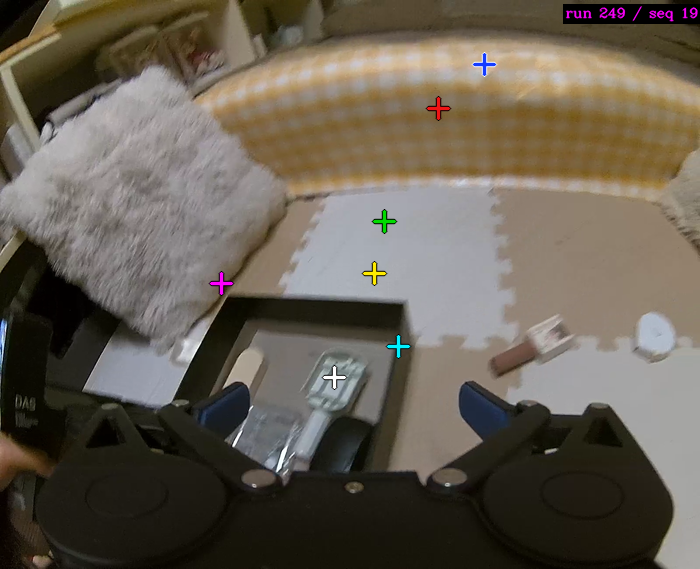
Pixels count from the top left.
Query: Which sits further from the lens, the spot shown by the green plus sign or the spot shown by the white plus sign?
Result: the spot shown by the green plus sign
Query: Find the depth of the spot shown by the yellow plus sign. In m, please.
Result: 0.405 meters
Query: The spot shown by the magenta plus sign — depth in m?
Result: 0.437 meters
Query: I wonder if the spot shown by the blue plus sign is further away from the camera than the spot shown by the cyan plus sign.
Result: yes
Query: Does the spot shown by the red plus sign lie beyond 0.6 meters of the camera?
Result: no
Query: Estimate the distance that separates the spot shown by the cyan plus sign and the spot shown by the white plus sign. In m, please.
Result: 0.083 meters
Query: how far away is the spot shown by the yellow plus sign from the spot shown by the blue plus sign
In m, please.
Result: 0.319 meters
